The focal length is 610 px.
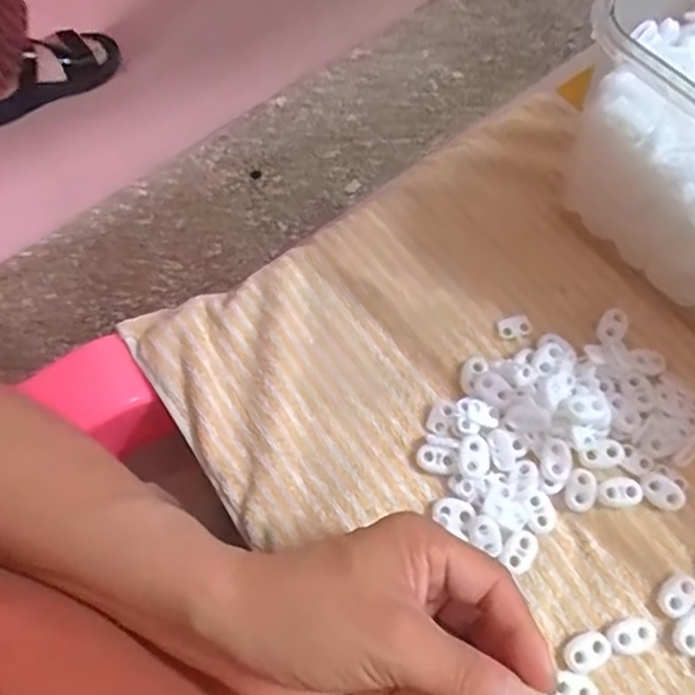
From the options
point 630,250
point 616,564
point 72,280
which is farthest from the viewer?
point 72,280

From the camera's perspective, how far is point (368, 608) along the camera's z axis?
0.228 m

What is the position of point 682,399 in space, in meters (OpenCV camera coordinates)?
(0.181, 0.028, 0.331)

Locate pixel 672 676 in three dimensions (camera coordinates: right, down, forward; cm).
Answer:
(15.5, 15.7, 29.4)

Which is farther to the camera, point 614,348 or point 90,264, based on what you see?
point 90,264

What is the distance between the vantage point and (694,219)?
0.282 m

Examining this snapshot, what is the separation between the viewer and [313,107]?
39.68 inches

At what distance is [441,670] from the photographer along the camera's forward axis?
225mm

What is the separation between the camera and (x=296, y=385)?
342 mm

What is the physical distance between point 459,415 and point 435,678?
0.445 feet

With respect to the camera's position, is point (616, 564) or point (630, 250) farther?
point (630, 250)

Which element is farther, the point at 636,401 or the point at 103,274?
the point at 103,274

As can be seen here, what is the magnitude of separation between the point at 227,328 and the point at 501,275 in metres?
0.160

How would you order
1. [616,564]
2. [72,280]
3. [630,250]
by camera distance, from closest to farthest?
[616,564]
[630,250]
[72,280]

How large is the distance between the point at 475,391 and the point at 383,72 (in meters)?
0.871

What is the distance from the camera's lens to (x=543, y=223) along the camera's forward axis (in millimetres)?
355

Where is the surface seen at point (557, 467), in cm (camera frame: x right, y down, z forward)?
(10.8, 6.1, 31.6)

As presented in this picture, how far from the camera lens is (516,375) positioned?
325 millimetres

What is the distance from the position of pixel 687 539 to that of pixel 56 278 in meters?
0.855

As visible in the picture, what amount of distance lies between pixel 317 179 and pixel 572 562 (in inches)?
30.16

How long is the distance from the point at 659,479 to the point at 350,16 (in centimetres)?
143.2

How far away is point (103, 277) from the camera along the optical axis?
910mm

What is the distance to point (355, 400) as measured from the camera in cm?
34.0
